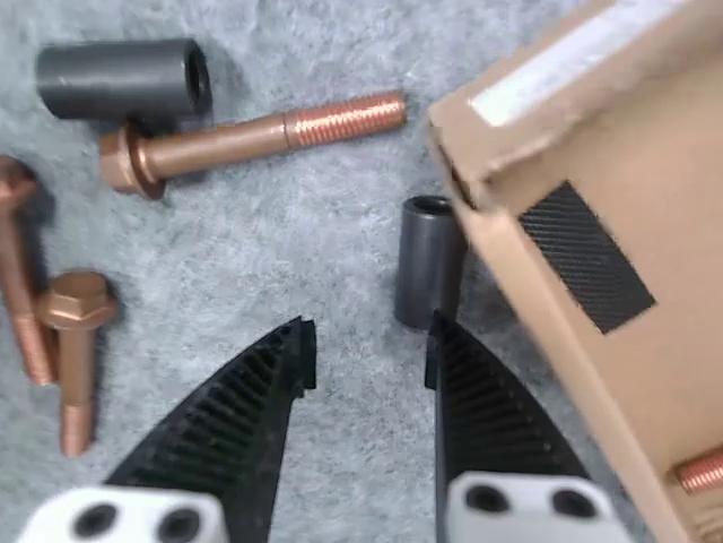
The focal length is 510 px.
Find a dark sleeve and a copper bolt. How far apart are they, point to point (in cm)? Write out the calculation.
Dark sleeve: at (429, 277), depth: about 13.2 cm
Copper bolt: at (250, 140), depth: about 12.3 cm
Difference across the image: about 5.6 cm
Depth difference = 13.2 - 12.3 = 0.9 cm
Straight-line distance = sqrt(difference across the image^2 + depth difference^2) = sqrt(5.6^2 + 0.9^2) = 5.7 cm
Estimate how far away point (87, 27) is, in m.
0.12
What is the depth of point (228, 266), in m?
0.15
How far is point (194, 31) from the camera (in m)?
0.12
